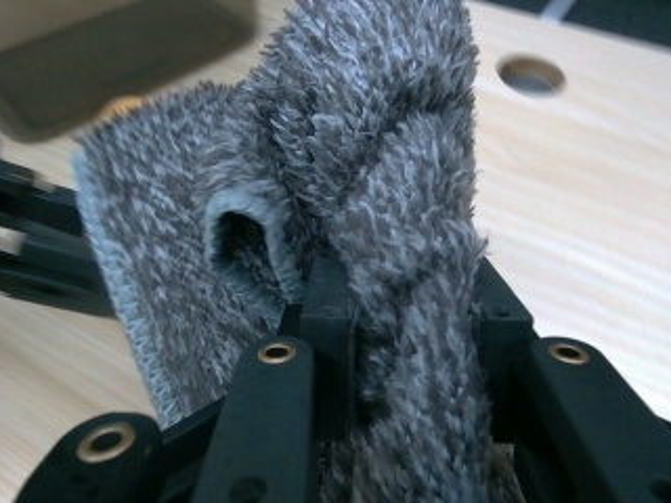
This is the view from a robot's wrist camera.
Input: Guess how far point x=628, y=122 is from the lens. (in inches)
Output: 11.8 in
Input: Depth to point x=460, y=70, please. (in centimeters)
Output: 8.9 cm
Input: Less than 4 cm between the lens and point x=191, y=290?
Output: No
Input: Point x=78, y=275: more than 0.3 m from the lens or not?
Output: No
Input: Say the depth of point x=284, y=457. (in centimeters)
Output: 5.2 cm
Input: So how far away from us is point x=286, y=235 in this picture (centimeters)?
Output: 9.1 cm
